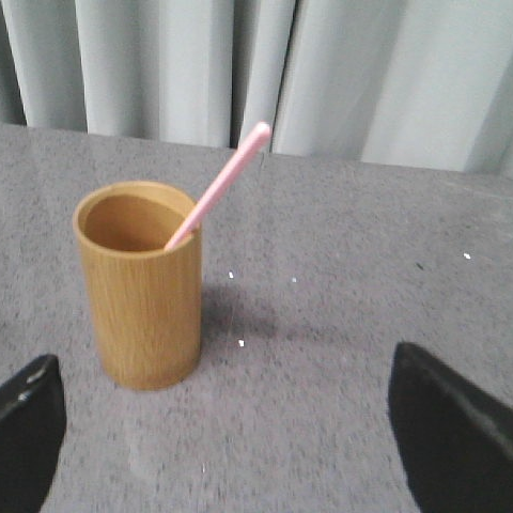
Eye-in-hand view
Is less or more of the yellow-brown bamboo cylinder at (142,285) found on the photo's left half than on its right half?
(A) more
(B) less
(A) more
Is the yellow-brown bamboo cylinder at (142,285) farther from the right or left edge of the photo?
(A) left
(B) right
(B) right
